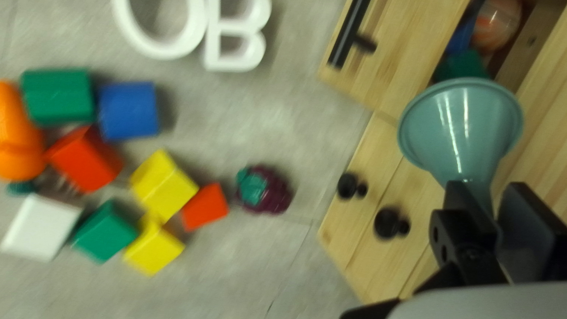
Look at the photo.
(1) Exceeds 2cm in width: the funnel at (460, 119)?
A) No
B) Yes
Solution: B
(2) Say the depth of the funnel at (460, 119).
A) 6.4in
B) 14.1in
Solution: A
